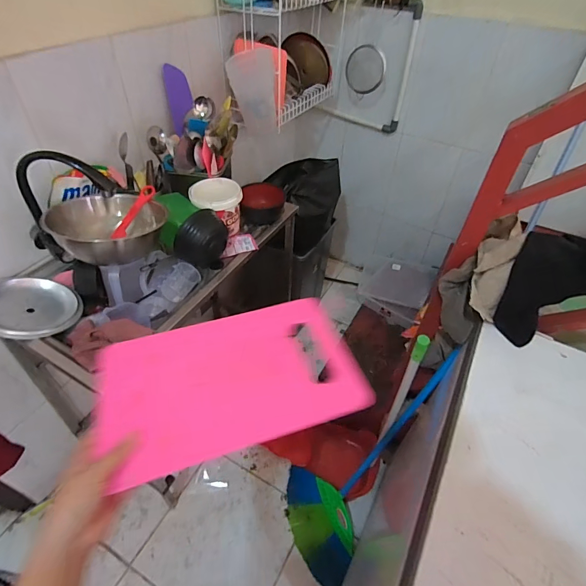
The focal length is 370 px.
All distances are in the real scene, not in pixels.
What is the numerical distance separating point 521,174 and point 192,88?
1.176m

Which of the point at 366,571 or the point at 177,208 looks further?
the point at 366,571

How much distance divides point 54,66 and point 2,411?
2.784 feet

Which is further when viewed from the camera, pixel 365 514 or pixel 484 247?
pixel 365 514

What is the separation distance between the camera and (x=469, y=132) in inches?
54.32

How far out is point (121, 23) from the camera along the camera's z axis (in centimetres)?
82.2

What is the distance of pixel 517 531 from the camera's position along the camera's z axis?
1.494ft

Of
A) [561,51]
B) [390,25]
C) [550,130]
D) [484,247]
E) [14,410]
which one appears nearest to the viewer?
[550,130]

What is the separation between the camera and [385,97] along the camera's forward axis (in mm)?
1416

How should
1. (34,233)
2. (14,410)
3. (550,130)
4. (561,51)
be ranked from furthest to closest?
(561,51) > (14,410) > (34,233) > (550,130)

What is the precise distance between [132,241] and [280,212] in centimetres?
45.6

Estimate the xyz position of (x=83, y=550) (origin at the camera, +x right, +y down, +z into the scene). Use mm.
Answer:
(-184, 227, 320)

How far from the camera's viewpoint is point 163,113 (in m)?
1.021

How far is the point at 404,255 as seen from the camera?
1.803 m

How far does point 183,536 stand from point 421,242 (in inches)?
59.04

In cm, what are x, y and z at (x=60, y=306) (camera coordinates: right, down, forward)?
(-52.7, 3.1, 82.9)

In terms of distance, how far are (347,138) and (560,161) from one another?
0.809 meters

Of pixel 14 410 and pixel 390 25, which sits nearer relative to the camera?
pixel 14 410

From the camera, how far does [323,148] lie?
173.3cm

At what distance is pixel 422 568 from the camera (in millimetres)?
433

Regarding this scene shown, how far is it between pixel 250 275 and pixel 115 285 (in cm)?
81.3

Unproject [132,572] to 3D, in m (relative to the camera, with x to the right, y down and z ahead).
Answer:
(-0.474, 0.825, 1.075)

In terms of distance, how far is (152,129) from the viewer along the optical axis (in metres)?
0.895
